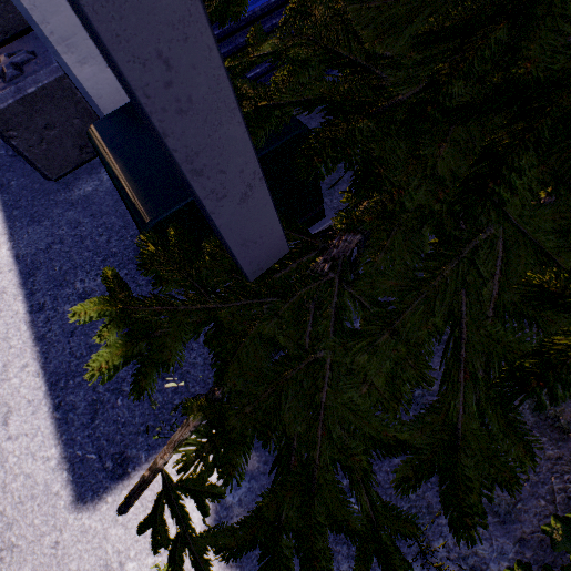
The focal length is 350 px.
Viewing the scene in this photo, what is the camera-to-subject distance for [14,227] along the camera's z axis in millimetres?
4236

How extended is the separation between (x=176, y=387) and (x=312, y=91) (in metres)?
2.38

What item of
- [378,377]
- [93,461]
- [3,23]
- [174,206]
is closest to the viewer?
[378,377]

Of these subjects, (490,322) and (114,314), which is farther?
(114,314)

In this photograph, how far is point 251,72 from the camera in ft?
12.1

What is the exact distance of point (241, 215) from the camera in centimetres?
96

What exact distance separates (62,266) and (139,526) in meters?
3.58

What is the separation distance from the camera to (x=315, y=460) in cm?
102

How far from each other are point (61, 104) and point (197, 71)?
4057mm

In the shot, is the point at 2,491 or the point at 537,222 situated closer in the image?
the point at 537,222

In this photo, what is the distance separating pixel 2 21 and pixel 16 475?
4480 mm

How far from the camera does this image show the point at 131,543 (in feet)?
7.99

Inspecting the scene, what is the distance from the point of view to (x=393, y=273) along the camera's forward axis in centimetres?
110

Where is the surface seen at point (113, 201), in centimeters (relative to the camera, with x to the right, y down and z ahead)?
(-197, -97, 409)

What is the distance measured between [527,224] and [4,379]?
161 inches

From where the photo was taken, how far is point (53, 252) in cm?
390

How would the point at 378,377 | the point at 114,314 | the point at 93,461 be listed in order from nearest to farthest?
the point at 378,377
the point at 114,314
the point at 93,461

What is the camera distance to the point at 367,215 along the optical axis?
1.17 m

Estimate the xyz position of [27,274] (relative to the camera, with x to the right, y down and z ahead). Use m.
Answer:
(-2.76, -0.12, 3.83)

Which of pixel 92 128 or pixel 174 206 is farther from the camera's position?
pixel 92 128

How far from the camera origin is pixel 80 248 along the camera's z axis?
12.6 ft

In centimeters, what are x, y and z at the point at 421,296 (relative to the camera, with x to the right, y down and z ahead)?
(42, 3, 109)

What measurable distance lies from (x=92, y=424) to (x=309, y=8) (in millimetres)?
3149
